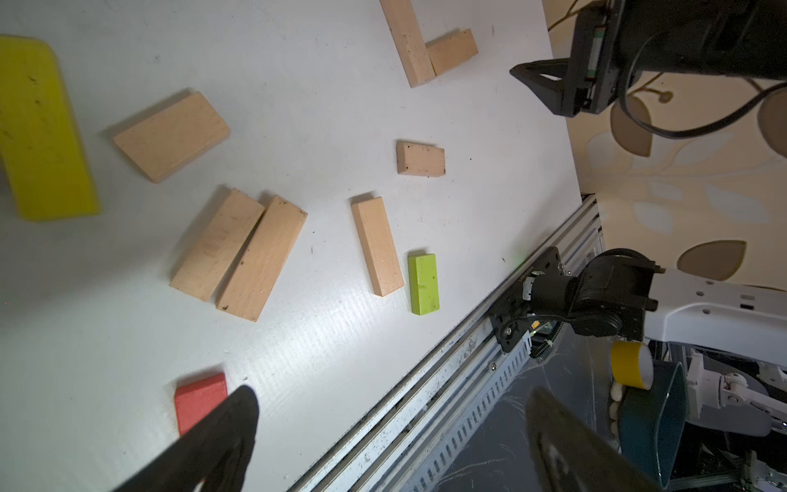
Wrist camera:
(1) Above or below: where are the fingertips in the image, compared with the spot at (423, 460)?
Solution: above
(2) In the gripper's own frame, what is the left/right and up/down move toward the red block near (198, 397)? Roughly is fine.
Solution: 13 cm left, then 8 cm down
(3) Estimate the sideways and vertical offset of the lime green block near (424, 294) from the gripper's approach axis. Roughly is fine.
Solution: 4 cm right, then 9 cm down
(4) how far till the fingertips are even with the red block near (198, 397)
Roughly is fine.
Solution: 6 cm
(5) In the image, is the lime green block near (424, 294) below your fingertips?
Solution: no
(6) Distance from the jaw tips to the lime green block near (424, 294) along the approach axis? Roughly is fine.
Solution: 18 cm
